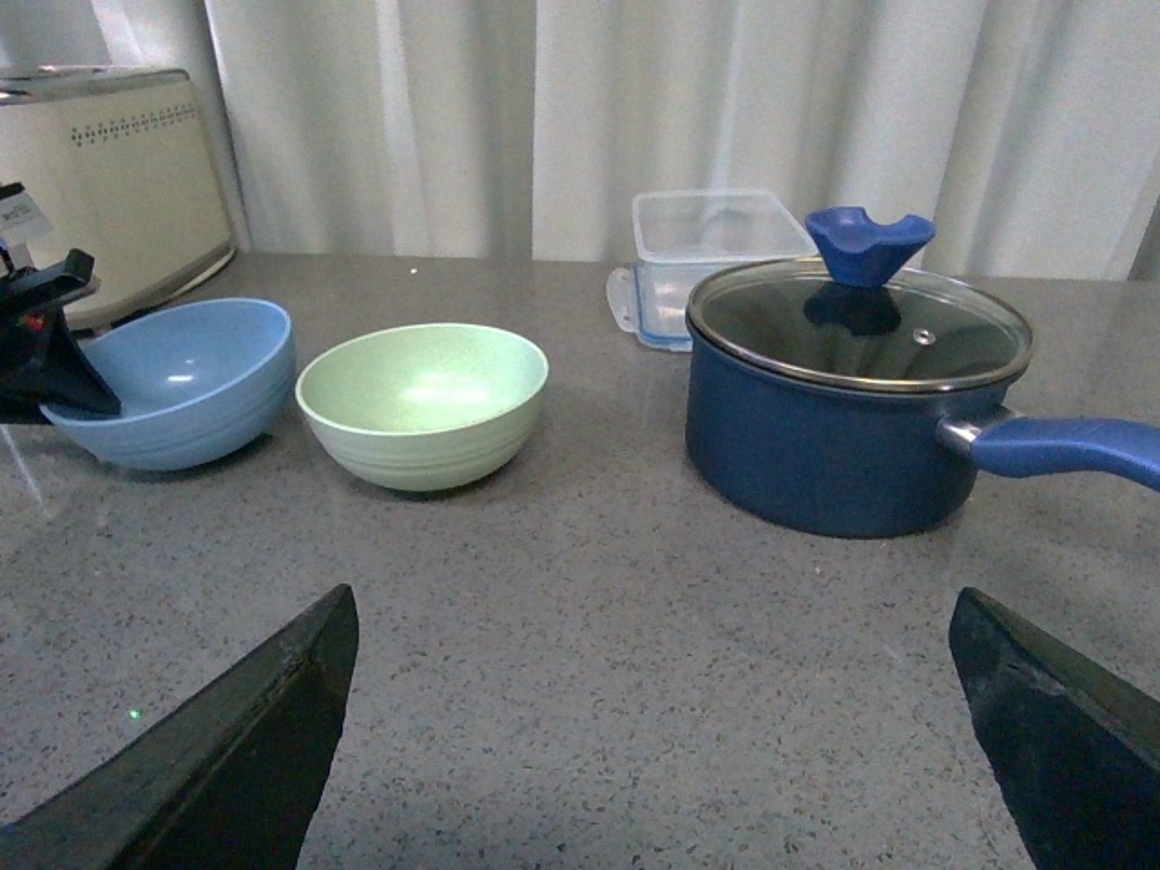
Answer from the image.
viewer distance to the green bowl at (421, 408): 43.7 cm
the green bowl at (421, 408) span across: 12.1 cm
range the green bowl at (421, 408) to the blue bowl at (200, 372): 15.1 cm
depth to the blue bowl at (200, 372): 46.0 cm
